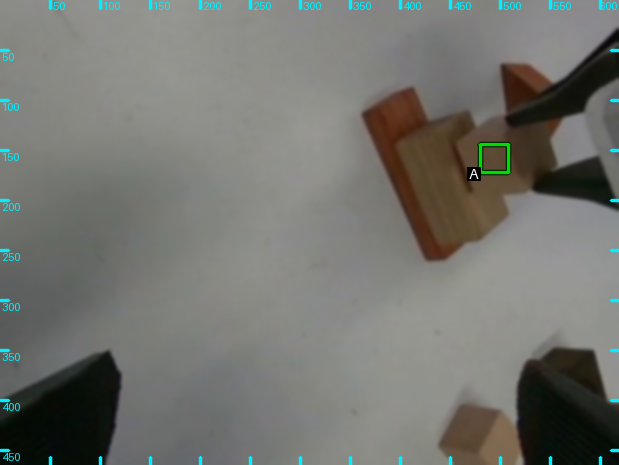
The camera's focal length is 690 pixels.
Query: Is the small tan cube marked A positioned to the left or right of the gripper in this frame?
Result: Right.
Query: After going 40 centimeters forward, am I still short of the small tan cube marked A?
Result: No.
